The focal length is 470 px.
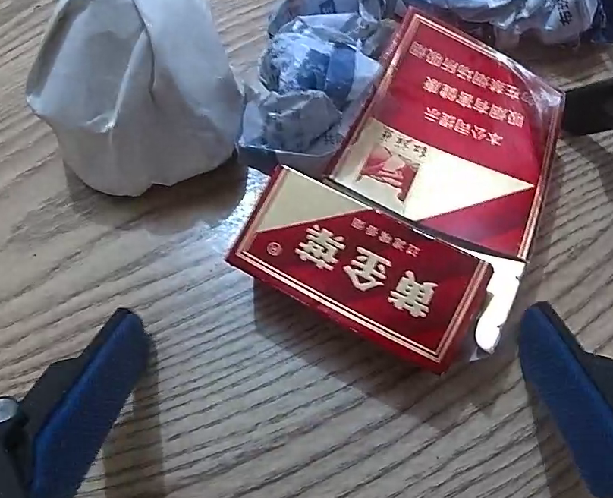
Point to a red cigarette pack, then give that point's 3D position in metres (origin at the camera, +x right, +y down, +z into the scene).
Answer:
(402, 222), at (0.021, -0.006, 0.102)

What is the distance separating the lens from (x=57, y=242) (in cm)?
13.6

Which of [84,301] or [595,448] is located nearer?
[595,448]

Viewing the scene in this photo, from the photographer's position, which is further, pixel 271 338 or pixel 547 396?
pixel 271 338

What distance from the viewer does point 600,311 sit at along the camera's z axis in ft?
0.383

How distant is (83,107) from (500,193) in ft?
0.363

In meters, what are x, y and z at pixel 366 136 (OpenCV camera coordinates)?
(0.015, -0.028, 0.113)

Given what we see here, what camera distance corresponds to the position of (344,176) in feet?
0.362

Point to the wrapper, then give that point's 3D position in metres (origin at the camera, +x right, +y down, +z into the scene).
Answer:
(539, 1), at (0.084, -0.086, 0.135)

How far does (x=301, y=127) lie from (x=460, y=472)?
93mm

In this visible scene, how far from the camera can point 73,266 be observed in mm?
132

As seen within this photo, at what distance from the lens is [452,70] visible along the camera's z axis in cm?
11.9

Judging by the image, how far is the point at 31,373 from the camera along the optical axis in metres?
0.119

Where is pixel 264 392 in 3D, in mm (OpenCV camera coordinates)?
(-11, 37, 116)

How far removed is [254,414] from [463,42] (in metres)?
0.118

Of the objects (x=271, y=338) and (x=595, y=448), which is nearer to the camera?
(x=595, y=448)

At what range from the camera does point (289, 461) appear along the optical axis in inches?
4.26

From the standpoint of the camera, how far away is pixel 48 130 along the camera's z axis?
0.509 ft

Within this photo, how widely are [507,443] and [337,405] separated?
0.150 feet
